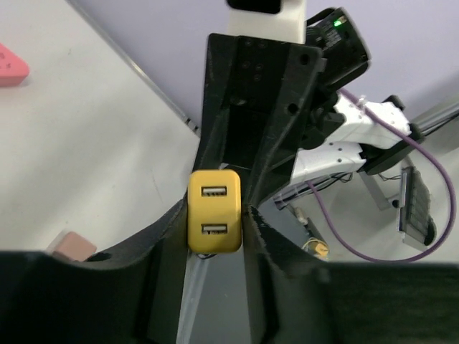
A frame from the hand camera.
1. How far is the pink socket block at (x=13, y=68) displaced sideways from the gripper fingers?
For the fingers to line up with the pink socket block at (x=13, y=68), the hand should shift 28.9 centimeters left.
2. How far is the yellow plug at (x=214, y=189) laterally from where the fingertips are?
The side offset from the fingertips to the yellow plug at (x=214, y=189) works out to 0.1 centimeters left.
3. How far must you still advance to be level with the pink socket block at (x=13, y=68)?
The axial distance from the jaws to the pink socket block at (x=13, y=68) is 26.4 centimeters.
